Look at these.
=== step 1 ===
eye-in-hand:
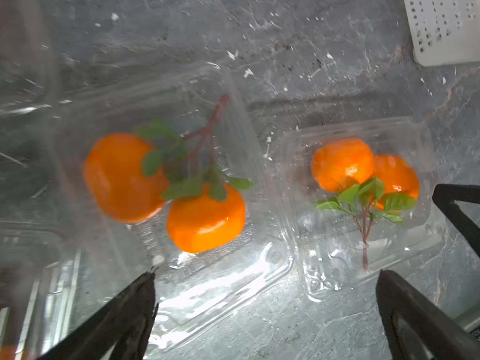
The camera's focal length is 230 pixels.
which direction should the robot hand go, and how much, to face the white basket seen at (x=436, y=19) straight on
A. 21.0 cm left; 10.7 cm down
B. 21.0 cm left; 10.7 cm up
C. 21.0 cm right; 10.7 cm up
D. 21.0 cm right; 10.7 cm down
C
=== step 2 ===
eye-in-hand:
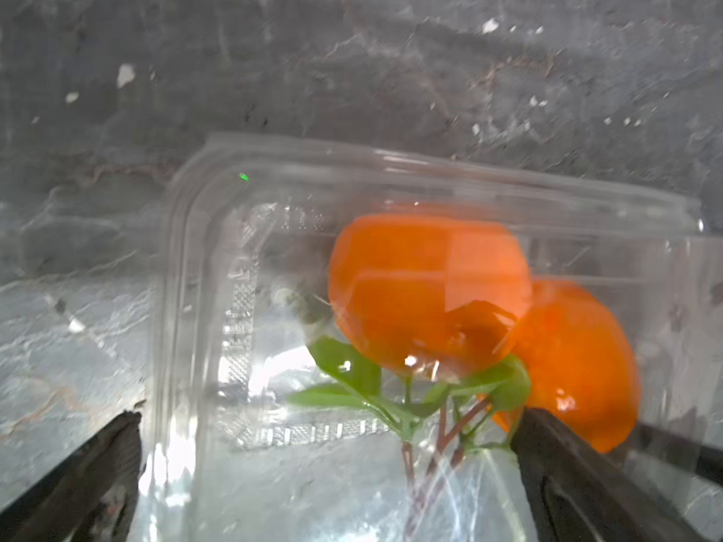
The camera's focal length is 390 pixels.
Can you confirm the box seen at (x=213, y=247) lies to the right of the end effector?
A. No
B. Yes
A
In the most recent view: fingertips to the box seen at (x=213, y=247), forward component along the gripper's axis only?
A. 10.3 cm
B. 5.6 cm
B
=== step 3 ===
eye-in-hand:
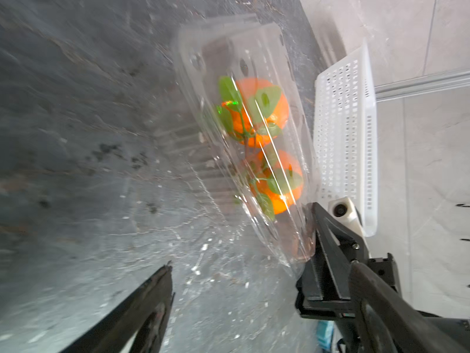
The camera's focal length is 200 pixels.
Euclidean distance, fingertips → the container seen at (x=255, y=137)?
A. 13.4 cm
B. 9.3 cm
B
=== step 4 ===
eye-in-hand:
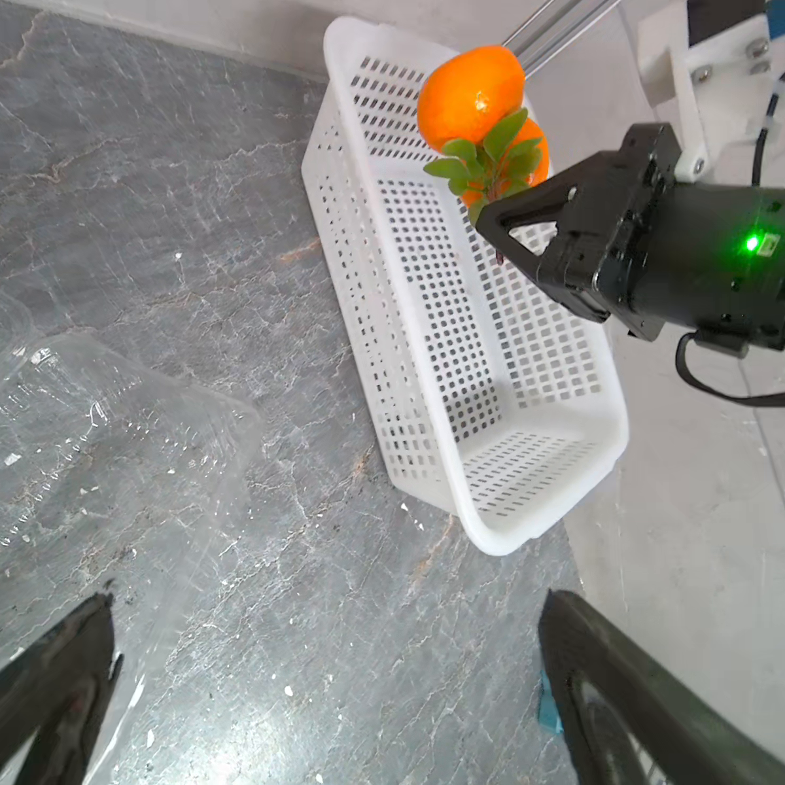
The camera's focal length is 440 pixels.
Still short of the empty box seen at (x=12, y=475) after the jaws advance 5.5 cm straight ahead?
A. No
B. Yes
B
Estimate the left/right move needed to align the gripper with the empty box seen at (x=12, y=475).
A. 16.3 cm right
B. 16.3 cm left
B
